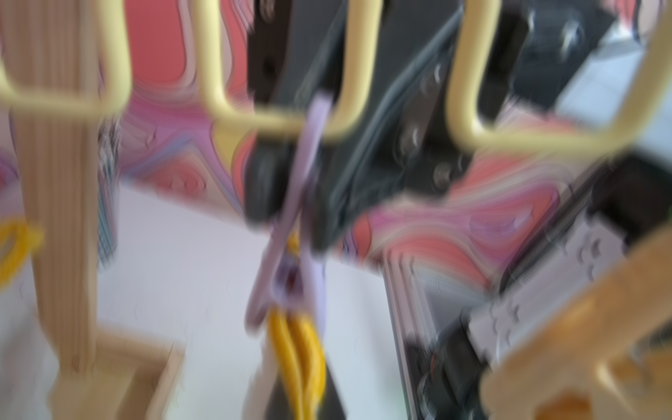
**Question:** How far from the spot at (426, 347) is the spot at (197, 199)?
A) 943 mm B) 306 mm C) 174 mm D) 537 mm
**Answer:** D) 537 mm

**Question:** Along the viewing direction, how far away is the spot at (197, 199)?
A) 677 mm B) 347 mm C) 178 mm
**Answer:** A) 677 mm

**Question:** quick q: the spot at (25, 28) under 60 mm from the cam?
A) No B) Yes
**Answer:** A) No

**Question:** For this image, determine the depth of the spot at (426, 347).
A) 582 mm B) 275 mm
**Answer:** A) 582 mm

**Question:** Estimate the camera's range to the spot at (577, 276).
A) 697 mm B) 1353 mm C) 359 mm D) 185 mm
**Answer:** C) 359 mm

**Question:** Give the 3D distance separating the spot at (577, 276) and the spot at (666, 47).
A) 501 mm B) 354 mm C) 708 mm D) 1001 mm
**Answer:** B) 354 mm

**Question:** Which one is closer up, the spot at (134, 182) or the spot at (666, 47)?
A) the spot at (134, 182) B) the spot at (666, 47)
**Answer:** B) the spot at (666, 47)

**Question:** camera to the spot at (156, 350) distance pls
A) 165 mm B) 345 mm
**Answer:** B) 345 mm

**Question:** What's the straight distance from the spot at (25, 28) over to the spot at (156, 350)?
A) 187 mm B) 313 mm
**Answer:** B) 313 mm

